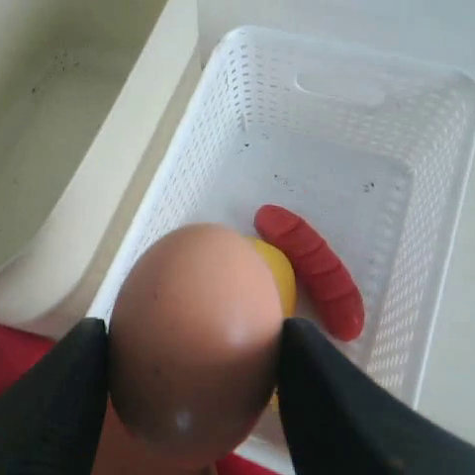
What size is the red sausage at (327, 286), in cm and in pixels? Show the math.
Real size ~ 9.3 cm
Edges: (270, 205), (360, 333)
Size in pixels = sqrt((360 - 270)**2 + (333 - 205)**2) = 156 px
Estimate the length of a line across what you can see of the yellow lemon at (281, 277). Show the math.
Real size ~ 4.1 cm
Edges: (266, 242), (295, 308)
Size in pixels = sqrt((295 - 266)**2 + (308 - 242)**2) = 72 px
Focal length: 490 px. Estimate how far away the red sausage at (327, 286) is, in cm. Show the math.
Distance = focal length * real size / size in pixels = 490 * 9.3 / 156 = 29.2 cm
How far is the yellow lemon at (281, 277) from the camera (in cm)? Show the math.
Distance = focal length * real size / size in pixels = 490 * 4.1 / 72 = 27.9 cm
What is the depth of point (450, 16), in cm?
26.3
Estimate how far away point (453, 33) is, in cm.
27.2
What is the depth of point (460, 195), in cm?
23.1
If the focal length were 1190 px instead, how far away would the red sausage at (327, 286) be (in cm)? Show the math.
Distance = focal length * real size / size in pixels = 1190 * 9.3 / 156 = 70.9 cm
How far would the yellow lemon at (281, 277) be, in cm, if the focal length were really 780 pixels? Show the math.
Distance = focal length * real size / size in pixels = 780 * 4.1 / 72 = 44.4 cm
